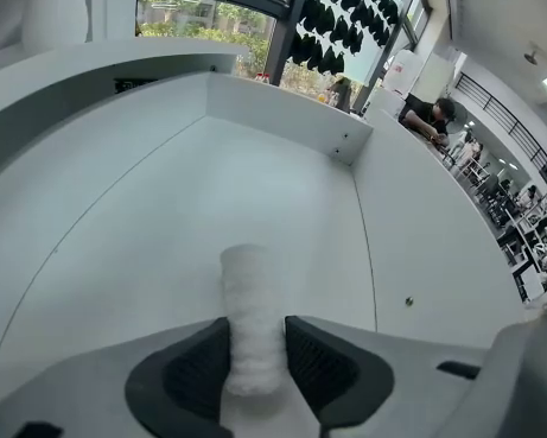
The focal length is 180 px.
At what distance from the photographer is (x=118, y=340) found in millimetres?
75

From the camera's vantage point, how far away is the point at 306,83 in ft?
4.813

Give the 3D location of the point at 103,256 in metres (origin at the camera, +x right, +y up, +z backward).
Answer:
(-0.132, -0.028, -0.102)

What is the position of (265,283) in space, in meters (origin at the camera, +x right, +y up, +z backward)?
(-0.005, -0.041, -0.109)

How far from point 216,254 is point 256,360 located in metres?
0.084

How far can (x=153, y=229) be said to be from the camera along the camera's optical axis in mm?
133

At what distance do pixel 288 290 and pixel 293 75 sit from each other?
1789 mm

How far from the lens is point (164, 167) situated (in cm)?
18.3

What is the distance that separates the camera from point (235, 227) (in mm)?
161

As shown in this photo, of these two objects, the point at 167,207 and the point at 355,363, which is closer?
the point at 355,363

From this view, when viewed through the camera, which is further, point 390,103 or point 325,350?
point 390,103

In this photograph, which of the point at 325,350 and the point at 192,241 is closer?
the point at 325,350

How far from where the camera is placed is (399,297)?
128mm

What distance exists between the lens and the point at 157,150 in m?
0.200

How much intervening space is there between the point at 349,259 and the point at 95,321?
0.225 metres

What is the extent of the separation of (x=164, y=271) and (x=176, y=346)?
69 millimetres

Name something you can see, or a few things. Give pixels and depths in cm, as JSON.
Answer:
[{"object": "drawer floor", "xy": [158, 224], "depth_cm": 13.7}]

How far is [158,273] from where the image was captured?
11.3 cm
